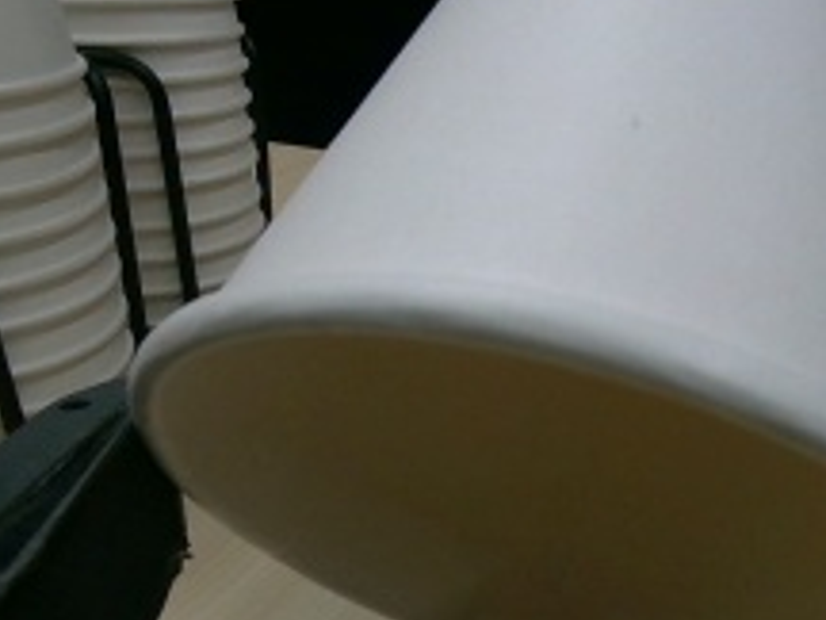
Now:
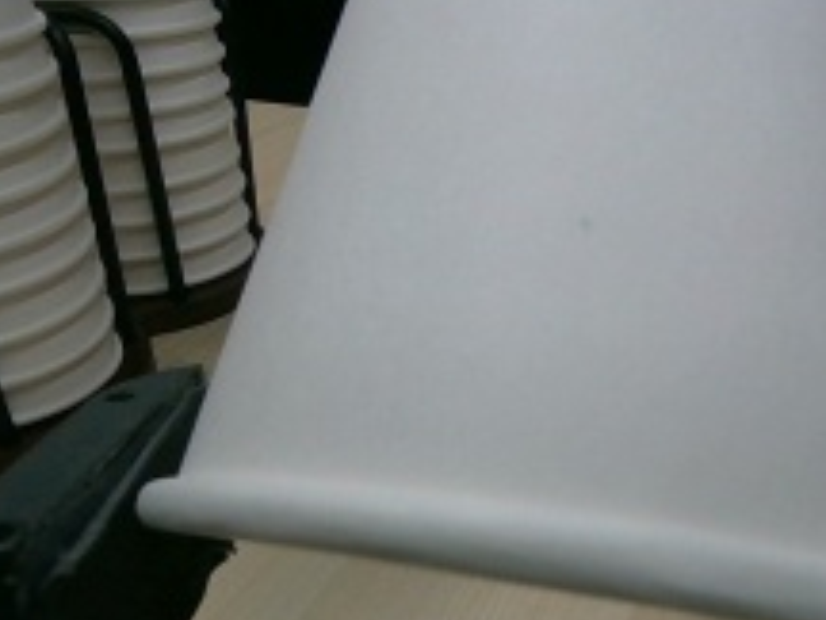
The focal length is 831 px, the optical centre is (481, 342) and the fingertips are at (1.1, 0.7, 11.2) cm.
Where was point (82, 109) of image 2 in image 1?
[114, 148]
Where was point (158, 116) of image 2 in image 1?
[185, 157]
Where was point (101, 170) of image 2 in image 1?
[129, 207]
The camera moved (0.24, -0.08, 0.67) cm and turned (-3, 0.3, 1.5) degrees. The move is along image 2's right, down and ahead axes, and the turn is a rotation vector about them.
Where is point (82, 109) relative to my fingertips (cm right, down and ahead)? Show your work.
In image 1: (114, 148)
Lens distortion: small
Without the rotation = (114, 148) rotated by (3, -0.3, -1.5) degrees = (98, 111)
Disparity in x = 98 - 82 = 16 px
Pixels from centre = 98 - 481 = -383 px
Depth = (focal length · move right - pixels from centre · move ahead) / disparity = (831 · 0.24 - (-383) · 0.67) / 16 = (199.44 - (-256.61)) / 16 = 456.05 / 16 = 28.5 cm
Right of the camera ≈ -13.8 cm
Down from the camera ≈ -8.1 cm
Offset = (right, down, depth) - fingertips = (-13.8, -8.1, 28.5) - (1.1, 0.7, 11.2) = (-14.9, -8.8, 17.3) cm
Between the fingers? no
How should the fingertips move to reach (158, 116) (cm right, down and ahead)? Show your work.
In image 1: (185, 157)
Lens distortion: small
Without the rotation = (185, 157) rotated by (3, -0.3, -1.5) degrees = (171, 118)
Disparity in x = 171 - 158 = 13 px
Pixels from centre = 171 - 481 = -310 px
Depth = (focal length · move right - pixels from centre · move ahead) / disparity = (831 · 0.24 - (-310) · 0.67) / 13 = (199.44 - (-207.7)) / 13 = 407.14 / 13 = 31.3 cm
Right of the camera = (x - centre x) · depth / focal length = (158 - 481) · 31.3 / 831 = -12.2 cm
Down from the camera = (y - centre y) · depth / focal length = (116 - 342) · 31.3 / 831 = -8.5 cm
Offset = (right, down, depth) - fingertips = (-12.2, -8.5, 31.3) - (1.1, 0.7, 11.2) = (-13.3, -9.2, 20.1) cm
Between the fingers? no
